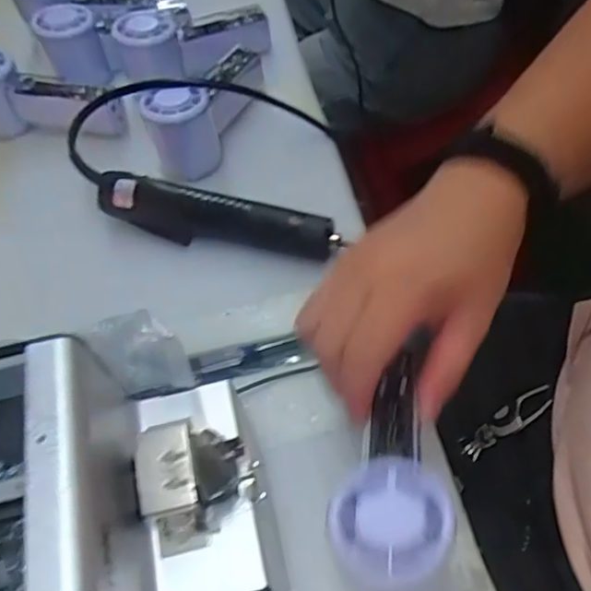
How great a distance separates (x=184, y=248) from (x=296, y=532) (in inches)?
10.55

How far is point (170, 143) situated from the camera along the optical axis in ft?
1.776

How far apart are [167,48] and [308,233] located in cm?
27.1

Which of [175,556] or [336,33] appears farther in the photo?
[336,33]

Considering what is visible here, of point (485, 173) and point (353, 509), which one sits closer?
point (353, 509)

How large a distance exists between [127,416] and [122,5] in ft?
1.768

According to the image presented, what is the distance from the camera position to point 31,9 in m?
0.715

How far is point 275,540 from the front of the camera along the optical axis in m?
0.333

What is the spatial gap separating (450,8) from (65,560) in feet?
2.681

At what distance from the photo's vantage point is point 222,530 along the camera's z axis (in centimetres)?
27.2

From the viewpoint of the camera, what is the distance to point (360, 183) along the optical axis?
100.6cm

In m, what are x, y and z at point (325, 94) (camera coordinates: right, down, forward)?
(0.047, -0.262, 0.868)

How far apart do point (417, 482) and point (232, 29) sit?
0.547 meters

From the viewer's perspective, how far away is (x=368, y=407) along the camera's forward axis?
291mm

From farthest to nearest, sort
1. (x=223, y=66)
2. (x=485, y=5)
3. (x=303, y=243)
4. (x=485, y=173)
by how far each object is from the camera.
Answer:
(x=485, y=5) > (x=223, y=66) > (x=303, y=243) > (x=485, y=173)

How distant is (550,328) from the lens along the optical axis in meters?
0.468

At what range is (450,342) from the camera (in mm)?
299

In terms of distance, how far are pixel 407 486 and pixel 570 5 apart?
1.000 meters

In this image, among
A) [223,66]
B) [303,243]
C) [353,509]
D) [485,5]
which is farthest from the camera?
[485,5]

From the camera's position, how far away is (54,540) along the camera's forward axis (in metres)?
0.212

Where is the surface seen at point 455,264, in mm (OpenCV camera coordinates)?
(81, -14, 293)

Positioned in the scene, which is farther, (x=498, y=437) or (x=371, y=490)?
(x=498, y=437)

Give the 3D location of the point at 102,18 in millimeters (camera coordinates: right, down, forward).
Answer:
(-186, -261, 669)
